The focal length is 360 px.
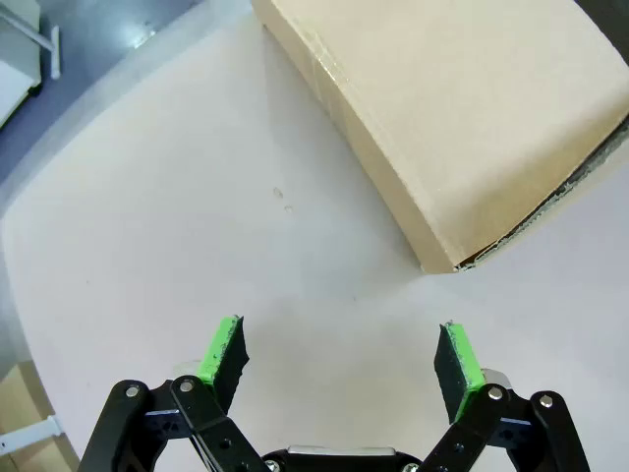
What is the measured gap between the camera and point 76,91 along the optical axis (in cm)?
134.6

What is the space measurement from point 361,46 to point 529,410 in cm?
15.6

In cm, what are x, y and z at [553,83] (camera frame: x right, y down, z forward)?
(11.1, -7.3, 12.7)

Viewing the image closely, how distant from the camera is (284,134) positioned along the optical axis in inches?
10.13

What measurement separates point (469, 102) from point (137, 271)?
0.859 feet

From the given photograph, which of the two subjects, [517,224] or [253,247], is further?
[253,247]

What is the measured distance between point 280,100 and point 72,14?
2.241 metres

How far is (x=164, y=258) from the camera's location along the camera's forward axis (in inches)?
10.35

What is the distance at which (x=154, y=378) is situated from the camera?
0.253 m

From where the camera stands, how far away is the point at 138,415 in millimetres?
83

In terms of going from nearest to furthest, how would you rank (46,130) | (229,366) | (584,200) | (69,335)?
(229,366), (584,200), (69,335), (46,130)

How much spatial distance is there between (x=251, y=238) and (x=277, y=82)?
12.6 centimetres

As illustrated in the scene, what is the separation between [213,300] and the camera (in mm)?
252

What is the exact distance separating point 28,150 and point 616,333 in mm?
2131

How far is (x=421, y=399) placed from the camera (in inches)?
8.66

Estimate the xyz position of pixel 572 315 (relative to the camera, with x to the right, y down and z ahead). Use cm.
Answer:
(18.7, 5.4, 20.7)

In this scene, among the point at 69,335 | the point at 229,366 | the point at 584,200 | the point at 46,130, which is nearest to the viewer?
the point at 229,366

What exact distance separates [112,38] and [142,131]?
5.353ft

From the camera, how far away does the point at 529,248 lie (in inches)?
8.61

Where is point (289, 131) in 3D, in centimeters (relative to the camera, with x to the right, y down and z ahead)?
(-1.9, -8.2, 25.7)

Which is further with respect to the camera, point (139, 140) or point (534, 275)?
point (139, 140)

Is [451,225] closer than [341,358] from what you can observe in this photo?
Yes

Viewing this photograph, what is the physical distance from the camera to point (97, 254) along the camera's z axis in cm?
27.5
